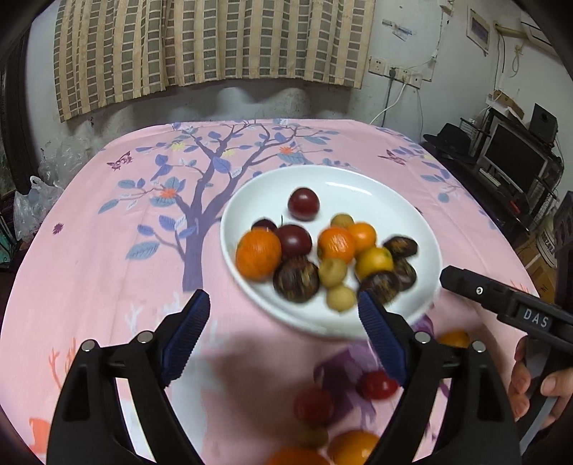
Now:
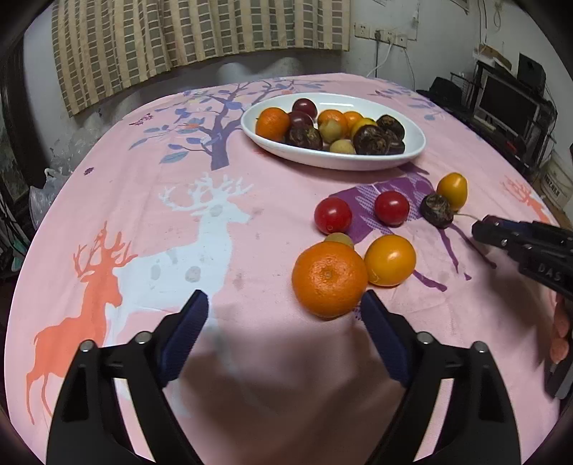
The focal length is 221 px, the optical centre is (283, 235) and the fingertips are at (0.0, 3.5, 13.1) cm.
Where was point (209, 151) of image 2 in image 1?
[182, 252]
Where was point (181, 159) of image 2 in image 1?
[150, 257]
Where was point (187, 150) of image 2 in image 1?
[158, 240]
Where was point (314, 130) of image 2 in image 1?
[312, 268]
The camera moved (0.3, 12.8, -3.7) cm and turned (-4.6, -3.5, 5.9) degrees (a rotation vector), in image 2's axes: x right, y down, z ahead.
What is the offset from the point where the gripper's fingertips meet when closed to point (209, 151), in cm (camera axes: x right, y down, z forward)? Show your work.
Match in image 1: (182, 252)
Lens distortion: too large to triangulate
Depth by eye: about 27.3 cm
Right of the camera: about -10.1 cm
Down from the camera: about -11.4 cm
From the fingertips = (right, down, depth) - fingertips = (-10.1, -11.4, 27.3) - (0.0, 3.5, 13.1) = (-10.1, -14.9, 14.2) cm
If I closed now, would that point be between the fingertips? no
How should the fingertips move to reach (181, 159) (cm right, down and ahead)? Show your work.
Match in image 1: (150, 257)
Lens distortion: too large to triangulate
Depth by eye: about 26.5 cm
Right of the camera: about -13.9 cm
Down from the camera: about -10.3 cm
From the fingertips = (right, down, depth) - fingertips = (-13.9, -10.3, 26.5) - (0.0, 3.5, 13.1) = (-13.9, -13.8, 13.4) cm
If I closed now, would that point be between the fingertips? no
